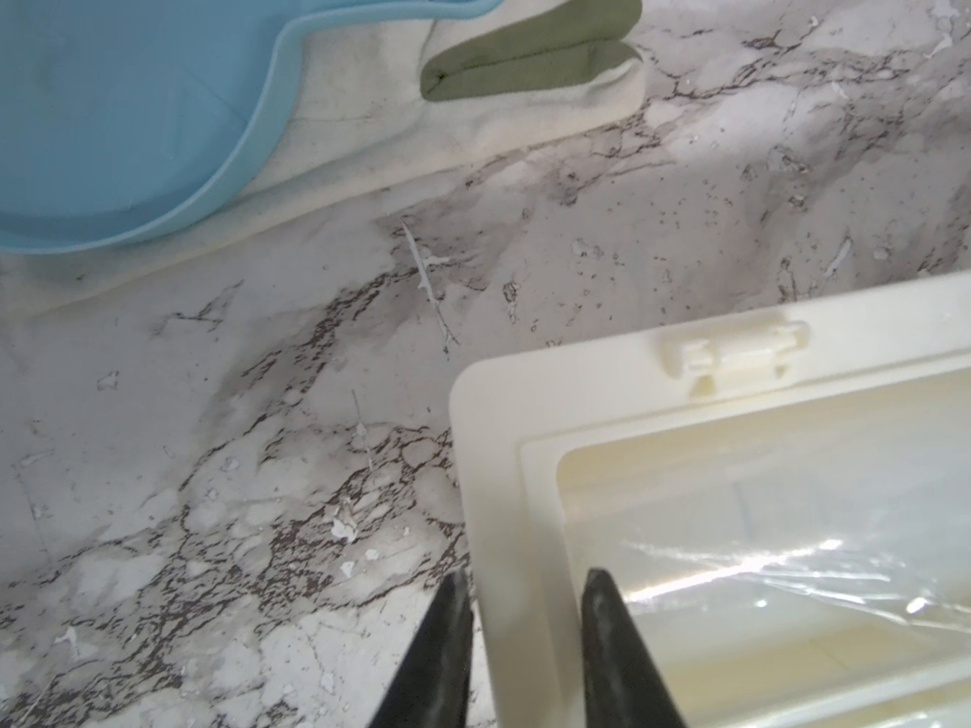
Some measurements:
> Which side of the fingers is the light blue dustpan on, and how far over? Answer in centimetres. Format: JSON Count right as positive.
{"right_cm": -13.3}
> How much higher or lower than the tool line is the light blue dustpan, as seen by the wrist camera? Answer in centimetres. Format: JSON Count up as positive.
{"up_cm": 10.2}
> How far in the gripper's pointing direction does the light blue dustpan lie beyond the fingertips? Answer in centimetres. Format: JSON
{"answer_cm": 12.9}
